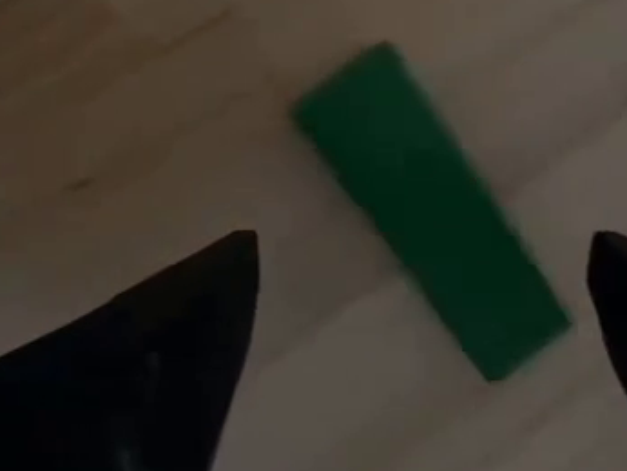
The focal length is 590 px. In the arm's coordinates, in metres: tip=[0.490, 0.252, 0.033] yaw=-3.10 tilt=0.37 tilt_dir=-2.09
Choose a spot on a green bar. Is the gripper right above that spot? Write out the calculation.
Green bar: pixel (426, 238)
Going straight down, the gripper lands at: (407, 244)
Offset right in the picture ~ 0.005 m
Offset up in the picture ~ 0.002 m
Picture right, in the arm's axes = (cos(yaw), sin(yaw)) = (cos(-3.10), sin(-3.10)) = (-0.999, -0.042)
Picture up, in the arm's axes = (-sin(yaw), cos(yaw)) = (0.042, -0.999)
Move = offset right * picture right + offset up * picture up = 0.005 * (-0.999, -0.042) + 0.002 * (0.042, -0.999) = (-0.005, -0.002) m
New position = tip + move = (0.490, 0.252) + (-0.005, -0.002) = (0.485, 0.250) m
Distance to move = sqrt((-0.005)**2 + (-0.002)**2) = 0.005 m
Lined up (within 0.02 m)? 0.005 < 0.02, so yes
